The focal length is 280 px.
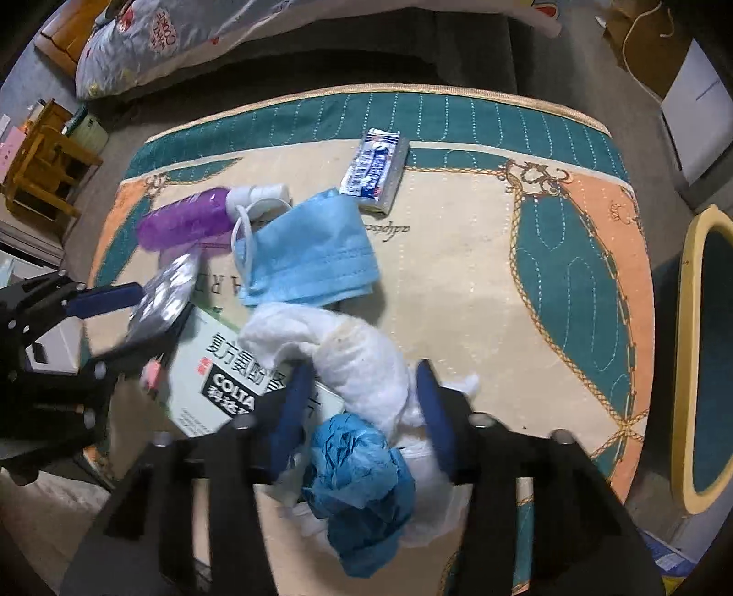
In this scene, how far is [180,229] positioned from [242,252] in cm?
6.2

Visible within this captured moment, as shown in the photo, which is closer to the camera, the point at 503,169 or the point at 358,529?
the point at 358,529

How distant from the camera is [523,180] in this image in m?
0.142

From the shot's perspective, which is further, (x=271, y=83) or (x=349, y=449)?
(x=271, y=83)

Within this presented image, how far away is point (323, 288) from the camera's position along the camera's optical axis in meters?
0.122

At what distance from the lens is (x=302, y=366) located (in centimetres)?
11.1

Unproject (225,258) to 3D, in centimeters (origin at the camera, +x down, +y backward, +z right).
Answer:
(-2.8, -17.1, -9.2)

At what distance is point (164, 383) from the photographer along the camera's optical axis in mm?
137

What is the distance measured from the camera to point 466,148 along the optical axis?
0.153 m

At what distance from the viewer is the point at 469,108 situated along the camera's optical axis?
159 mm

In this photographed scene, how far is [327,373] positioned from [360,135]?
15.4cm

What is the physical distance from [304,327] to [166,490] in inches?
3.14

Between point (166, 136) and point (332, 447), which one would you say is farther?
point (166, 136)

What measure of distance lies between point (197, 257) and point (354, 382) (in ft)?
0.410

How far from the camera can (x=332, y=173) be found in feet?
0.547

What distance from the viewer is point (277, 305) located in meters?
0.121

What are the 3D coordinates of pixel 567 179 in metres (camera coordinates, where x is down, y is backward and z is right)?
(-0.078, -0.135, 0.133)

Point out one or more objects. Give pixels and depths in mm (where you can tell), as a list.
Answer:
- blue crumpled wrapper (361,486): 90 mm
- yellow-rimmed green bin (706,358)
- crumpled white tissue (361,358): 106 mm
- small blue-white packet (377,167): 150 mm
- blue face mask (311,252): 119 mm
- wooden stool (46,169)
